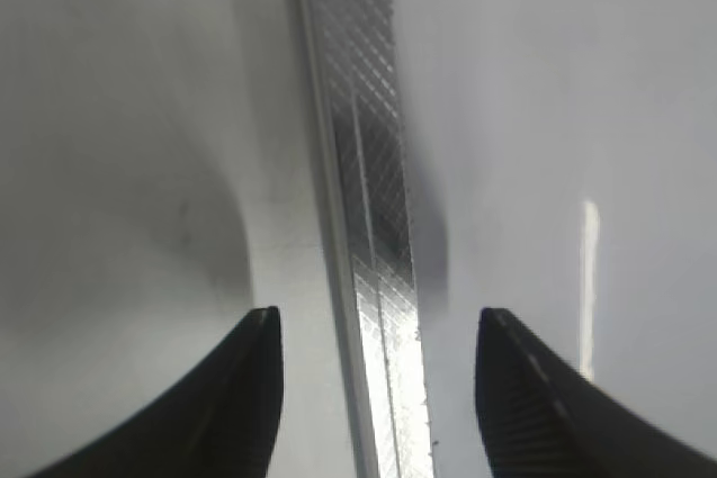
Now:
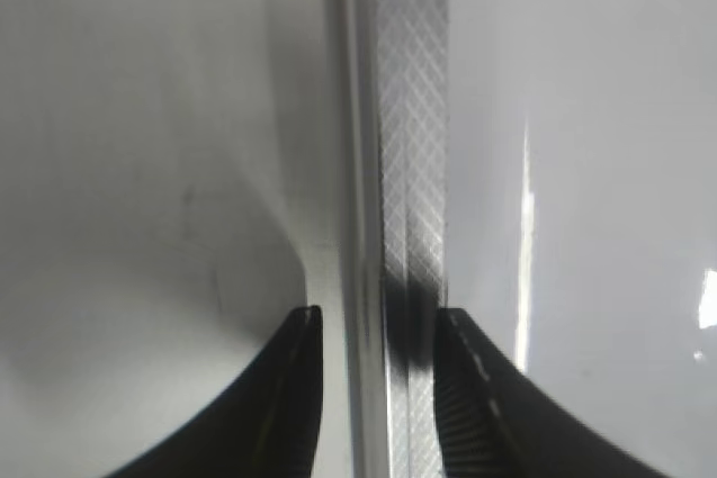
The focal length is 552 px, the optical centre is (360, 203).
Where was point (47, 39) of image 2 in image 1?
[63, 81]
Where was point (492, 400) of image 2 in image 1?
on the gripper
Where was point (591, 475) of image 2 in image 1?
on the gripper
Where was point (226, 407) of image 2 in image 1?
on the gripper
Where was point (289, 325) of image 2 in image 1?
on the gripper
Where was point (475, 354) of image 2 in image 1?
on the gripper
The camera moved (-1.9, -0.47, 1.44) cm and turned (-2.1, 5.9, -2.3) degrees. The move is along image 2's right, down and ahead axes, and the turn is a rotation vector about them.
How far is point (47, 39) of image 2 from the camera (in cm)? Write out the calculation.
In image 1: (63, 81)
Lens distortion: small
Corrected for the turn = (63, 81) rotated by (2.1, -5.9, 2.3) degrees = (-12, 37)
Shift in x = -12 - 47 = -59 px
Pixels from centre = -12 - 360 = -372 px
Depth = (focal length * move right - pixels from centre * move ahead) / shift = (552 * (-1.9) - (-372) * 1.44) / (-59) = (-1048.8 - (-535.68)) / (-59) = -513.12 / (-59) = 8.7 cm
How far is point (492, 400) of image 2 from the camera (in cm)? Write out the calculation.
In image 1: it moves with the camera, so can't triangulate
Depth ~ 8.3 cm
